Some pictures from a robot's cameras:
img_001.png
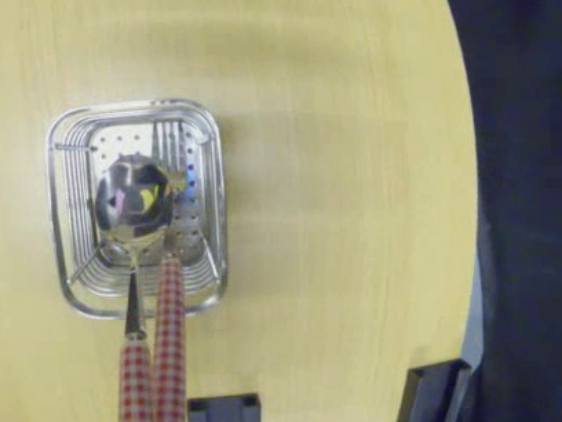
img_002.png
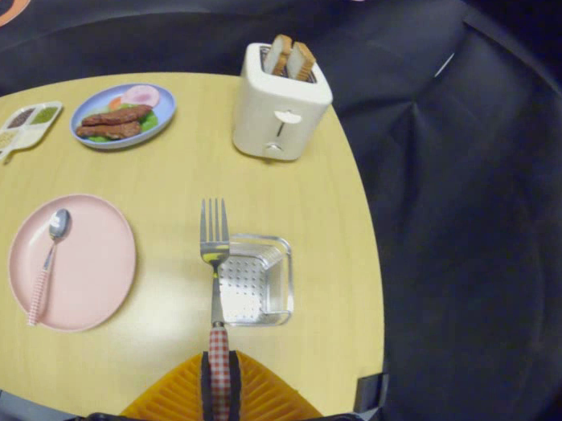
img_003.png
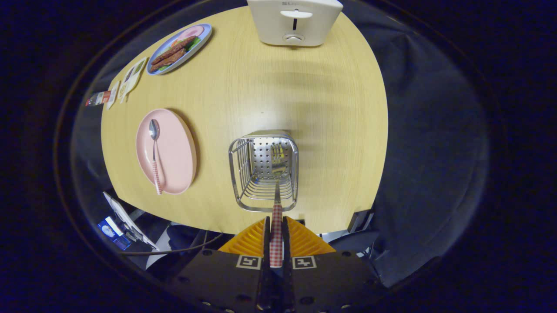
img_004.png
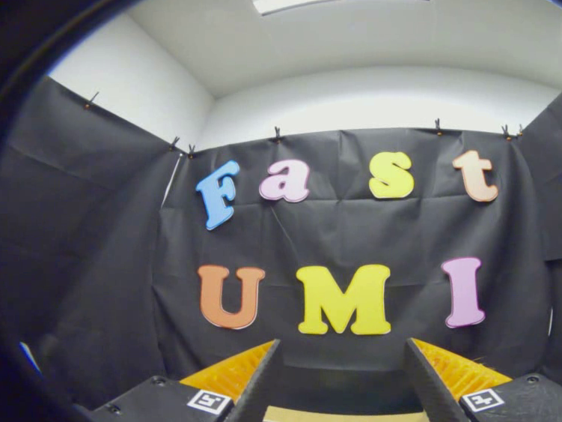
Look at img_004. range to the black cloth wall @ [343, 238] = 840 mm
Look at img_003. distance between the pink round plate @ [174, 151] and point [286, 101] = 267 mm
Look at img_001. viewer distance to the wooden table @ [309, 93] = 298 mm
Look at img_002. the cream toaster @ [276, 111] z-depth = 336 mm
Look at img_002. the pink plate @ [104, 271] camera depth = 266 mm
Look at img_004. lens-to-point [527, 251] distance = 544 mm
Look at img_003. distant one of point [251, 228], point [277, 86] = Point [277, 86]
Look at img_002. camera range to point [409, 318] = 662 mm
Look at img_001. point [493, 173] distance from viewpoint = 714 mm
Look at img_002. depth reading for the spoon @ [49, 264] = 238 mm
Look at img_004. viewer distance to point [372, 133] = 1003 mm
